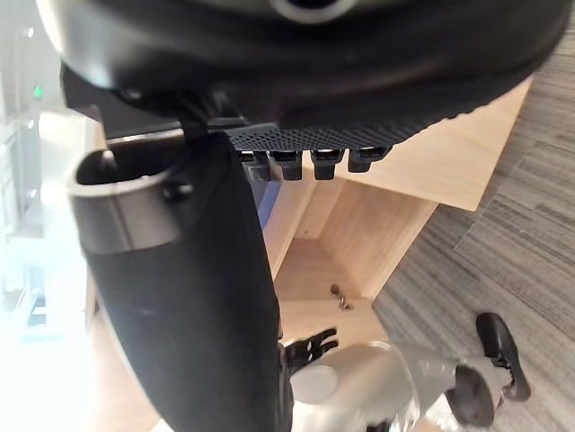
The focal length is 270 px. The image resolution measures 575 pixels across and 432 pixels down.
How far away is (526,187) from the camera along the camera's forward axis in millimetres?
631

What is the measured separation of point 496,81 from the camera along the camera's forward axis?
50 mm

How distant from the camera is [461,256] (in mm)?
725

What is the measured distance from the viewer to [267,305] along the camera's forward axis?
0.070 metres

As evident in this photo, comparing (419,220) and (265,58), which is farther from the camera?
(419,220)

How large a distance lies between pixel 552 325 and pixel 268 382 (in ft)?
2.464

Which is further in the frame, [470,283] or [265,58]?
[470,283]

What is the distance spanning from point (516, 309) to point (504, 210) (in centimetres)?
23.1

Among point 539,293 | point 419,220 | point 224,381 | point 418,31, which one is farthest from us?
point 419,220

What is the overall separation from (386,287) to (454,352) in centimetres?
26.0

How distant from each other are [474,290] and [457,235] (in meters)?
0.146

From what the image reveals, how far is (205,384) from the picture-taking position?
0.061m

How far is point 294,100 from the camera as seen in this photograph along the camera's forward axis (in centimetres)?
5.1

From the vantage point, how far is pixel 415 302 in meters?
0.816

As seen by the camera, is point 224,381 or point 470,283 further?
point 470,283

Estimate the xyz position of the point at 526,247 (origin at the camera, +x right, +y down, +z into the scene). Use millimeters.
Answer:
(529, 66, 613)

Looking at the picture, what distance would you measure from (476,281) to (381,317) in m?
0.334

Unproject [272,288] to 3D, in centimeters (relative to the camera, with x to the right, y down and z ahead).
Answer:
(-0.6, 2.0, 7.9)

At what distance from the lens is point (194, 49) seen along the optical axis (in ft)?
0.135

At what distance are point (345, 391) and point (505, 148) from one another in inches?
28.41

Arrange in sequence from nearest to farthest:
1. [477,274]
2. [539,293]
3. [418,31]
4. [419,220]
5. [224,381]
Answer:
[418,31] < [224,381] < [539,293] < [477,274] < [419,220]

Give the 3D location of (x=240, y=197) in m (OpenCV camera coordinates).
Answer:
(-0.012, -0.005, 0.062)

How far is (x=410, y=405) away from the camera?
0.923ft
